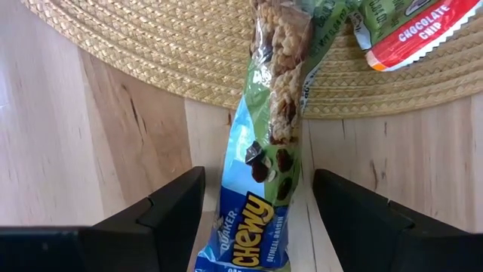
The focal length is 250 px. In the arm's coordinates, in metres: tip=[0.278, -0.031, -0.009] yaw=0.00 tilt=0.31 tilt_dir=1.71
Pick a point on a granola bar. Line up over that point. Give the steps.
Granola bar: at (264, 152)
Going straight down, the gripper lands at: (266, 180)
Offset right in the picture ≈ -0.002 m
Offset up in the picture ≈ 0.015 m
Picture right, in the arm's axes = (cos(yaw), sin(yaw)) = (cos(0.00), sin(0.00)) = (1.000, 0.000)
Picture up, in the arm's axes = (-sin(yaw), cos(yaw)) = (0.000, 1.000)
Move = offset right × picture right + offset up × picture up = -0.002 × (1.000, 0.000) + 0.015 × (0.000, 1.000) = (-0.002, 0.015) m
New position = tip + move = (0.278, -0.031) + (-0.002, 0.015) = (0.276, -0.016) m
Distance to move = √((-0.002)² + 0.015²) = 0.015 m
Lined up to begin with (within 0.02 m)? 0.015 < 0.02, so yes
